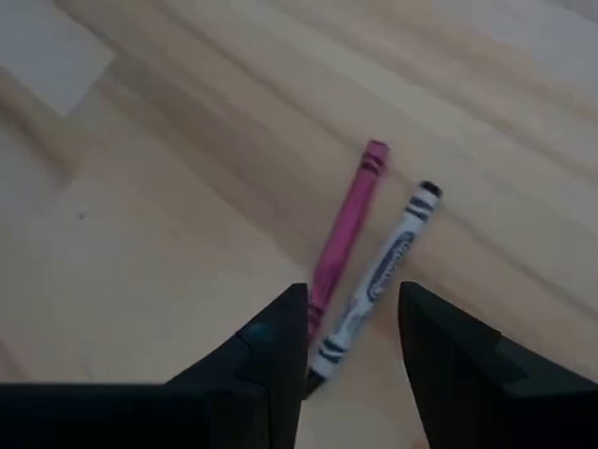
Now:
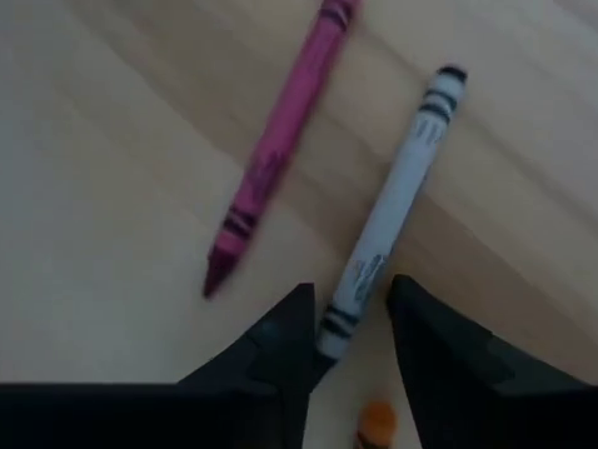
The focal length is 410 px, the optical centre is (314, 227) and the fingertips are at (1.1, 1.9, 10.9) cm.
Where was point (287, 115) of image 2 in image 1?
[340, 236]
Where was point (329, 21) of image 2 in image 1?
[367, 172]
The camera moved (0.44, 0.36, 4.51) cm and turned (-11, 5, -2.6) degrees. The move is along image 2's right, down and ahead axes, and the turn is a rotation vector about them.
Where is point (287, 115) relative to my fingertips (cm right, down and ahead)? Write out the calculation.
Match in image 1: (340, 236)
Lens distortion: small
Corrected for the turn = (340, 236) rotated by (11, -5, 2.6) degrees = (306, 157)
Parallax in y = 157 − 115 = 42 px
Pixels from centre = 157 − 227 = -70 px
Depth = (focal length × move down − pixels from centre × move ahead) / parallax = (410 × 0.36 − (-70) × 4.51) / 42 = (147.6 − (-315.7)) / 42 = 463.3 / 42 = 11.0 cm
Right of the camera = (x − centre x) × depth / focal length = (287 − 314) × 11.0 / 410 = -0.7 cm
Down from the camera = (y − centre y) × depth / focal length = (115 − 227) × 11.0 / 410 = -3.0 cm
From the fingertips = (right, down, depth) − fingertips = (-0.7, -3.0, 11.0) − (1.1, 1.9, 10.9) = (-1.8, -4.9, 0.1) cm
Would closing now pinch that exact spot? no
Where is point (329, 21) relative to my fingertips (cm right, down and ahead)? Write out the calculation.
Match in image 1: (367, 172)
Lens distortion: small
Corrected for the turn = (367, 172) rotated by (11, -5, 2.6) degrees = (337, 91)
Parallax in y = 91 − 21 = 70 px
Pixels from centre = 91 − 227 = -136 px
Depth = (focal length × move down − pixels from centre × move ahead) / parallax = (410 × 0.36 − (-136) × 4.51) / 70 = (147.6 − (-613.36)) / 70 = 760.96 / 70 = 10.9 cm
Right of the camera = (x − centre x) × depth / focal length = (329 − 314) × 10.9 / 410 = 0.4 cm
Down from the camera = (y − centre y) × depth / focal length = (21 − 227) × 10.9 / 410 = -5.5 cm
From the fingertips = (right, down, depth) − fingertips = (0.4, -5.5, 10.9) − (1.1, 1.9, 10.9) = (-0.7, -7.4, 0.0) cm
Would closing now pinch that exact spot? no
